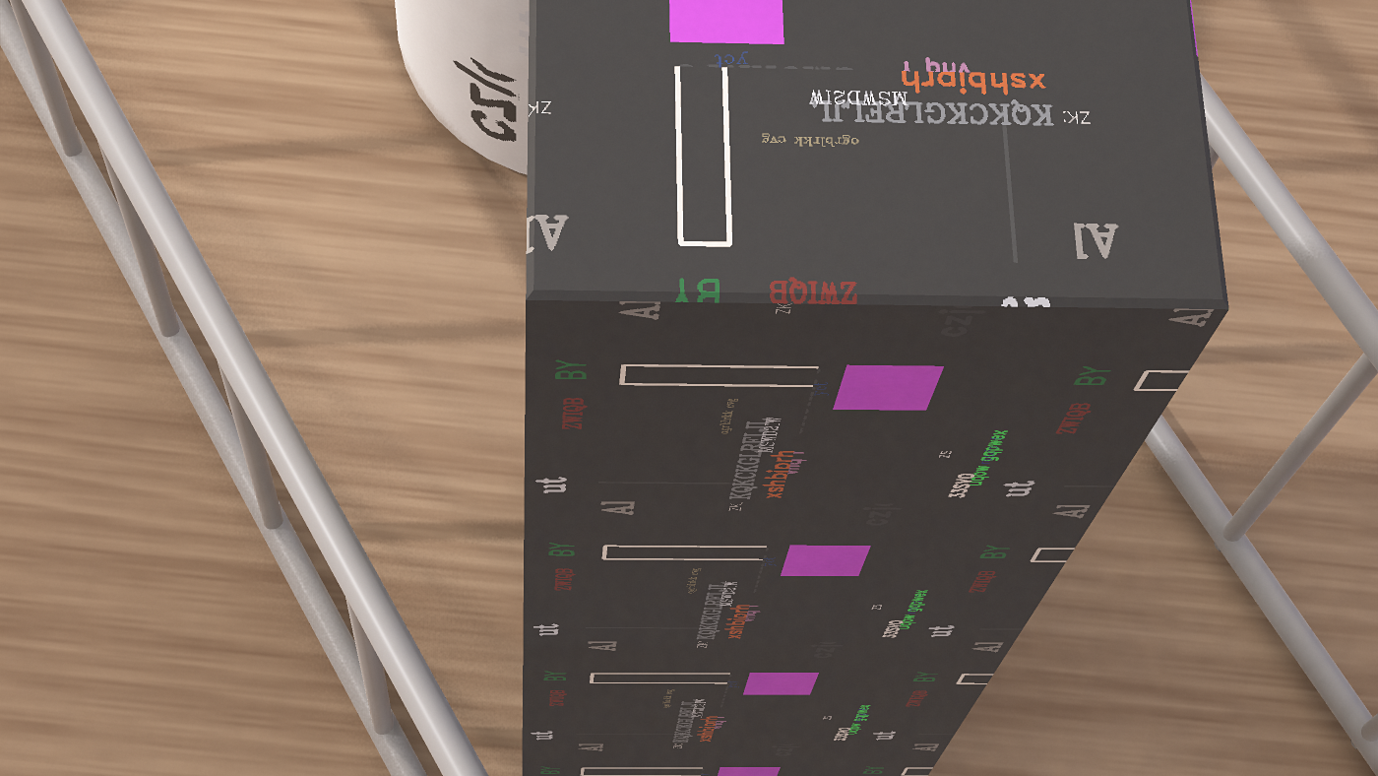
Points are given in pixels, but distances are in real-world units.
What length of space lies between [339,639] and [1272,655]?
0.592 ft

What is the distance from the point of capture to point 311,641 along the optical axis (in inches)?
17.42

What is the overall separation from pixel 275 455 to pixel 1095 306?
0.155 metres

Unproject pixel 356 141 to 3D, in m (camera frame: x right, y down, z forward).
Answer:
(-0.069, -0.052, 0.486)

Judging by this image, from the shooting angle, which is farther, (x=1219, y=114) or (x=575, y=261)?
(x=1219, y=114)

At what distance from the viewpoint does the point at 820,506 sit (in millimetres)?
296

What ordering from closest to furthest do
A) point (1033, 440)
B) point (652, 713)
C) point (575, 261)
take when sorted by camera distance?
point (575, 261) → point (1033, 440) → point (652, 713)

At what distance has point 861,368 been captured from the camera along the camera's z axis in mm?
257

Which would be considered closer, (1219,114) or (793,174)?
(793,174)

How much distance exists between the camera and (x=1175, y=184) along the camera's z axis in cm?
25.0

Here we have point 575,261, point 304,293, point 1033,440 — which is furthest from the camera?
point 304,293

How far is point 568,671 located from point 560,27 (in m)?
0.136

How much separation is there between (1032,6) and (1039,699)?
21.8 cm

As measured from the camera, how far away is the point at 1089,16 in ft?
0.845

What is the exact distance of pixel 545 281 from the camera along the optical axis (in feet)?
0.787

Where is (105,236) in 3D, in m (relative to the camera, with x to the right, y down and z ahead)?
(-0.117, -0.030, 0.468)

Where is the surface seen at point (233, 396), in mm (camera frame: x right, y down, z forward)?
(-75, 1, 386)

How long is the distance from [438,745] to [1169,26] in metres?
0.152

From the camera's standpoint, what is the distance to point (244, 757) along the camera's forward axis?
43.3cm

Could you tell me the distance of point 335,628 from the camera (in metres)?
0.437

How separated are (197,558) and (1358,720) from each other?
0.735 ft

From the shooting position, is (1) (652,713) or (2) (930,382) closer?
(2) (930,382)

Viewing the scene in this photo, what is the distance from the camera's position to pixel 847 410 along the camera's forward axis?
26.8cm
